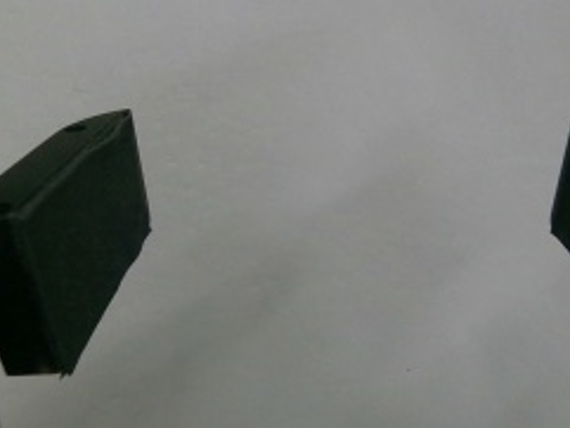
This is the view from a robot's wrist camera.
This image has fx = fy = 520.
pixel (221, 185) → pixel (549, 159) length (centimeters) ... 11.3
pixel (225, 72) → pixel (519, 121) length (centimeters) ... 10.6
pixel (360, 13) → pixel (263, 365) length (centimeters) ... 13.4
